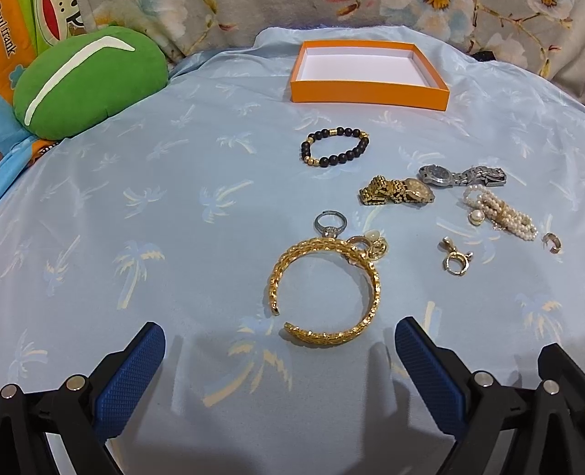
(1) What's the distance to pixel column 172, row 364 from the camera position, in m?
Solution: ~0.121 metres.
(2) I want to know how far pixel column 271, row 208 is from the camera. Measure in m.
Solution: ~0.194 metres.
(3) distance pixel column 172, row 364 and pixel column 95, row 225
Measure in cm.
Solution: ~15.5 centimetres.
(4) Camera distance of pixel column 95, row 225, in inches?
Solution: ~7.9 inches.
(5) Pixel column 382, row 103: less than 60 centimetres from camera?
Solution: Yes.
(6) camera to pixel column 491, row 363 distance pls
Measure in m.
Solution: ~0.105 metres.
